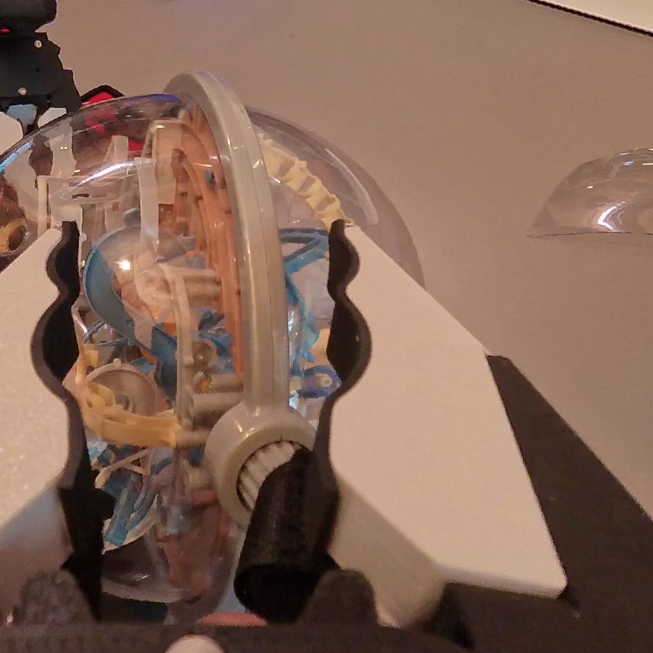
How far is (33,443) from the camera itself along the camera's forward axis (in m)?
0.069

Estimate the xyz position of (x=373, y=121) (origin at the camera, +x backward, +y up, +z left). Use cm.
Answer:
(-42.3, 15.2, -2.8)

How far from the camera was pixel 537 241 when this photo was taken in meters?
0.336

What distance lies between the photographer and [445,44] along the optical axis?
0.452m

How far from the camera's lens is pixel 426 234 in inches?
14.00

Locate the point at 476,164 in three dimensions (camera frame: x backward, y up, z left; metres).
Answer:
(-0.376, 0.103, -0.085)

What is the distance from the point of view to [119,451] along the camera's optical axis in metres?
0.161

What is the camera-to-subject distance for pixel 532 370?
29.7 cm

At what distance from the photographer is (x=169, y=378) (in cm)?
15.3

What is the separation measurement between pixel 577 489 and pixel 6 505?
6.9cm

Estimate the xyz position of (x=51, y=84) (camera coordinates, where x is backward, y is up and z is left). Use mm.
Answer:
(-403, 195, 222)

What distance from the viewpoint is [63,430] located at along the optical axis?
7.2 cm

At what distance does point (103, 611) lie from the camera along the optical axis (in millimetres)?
253
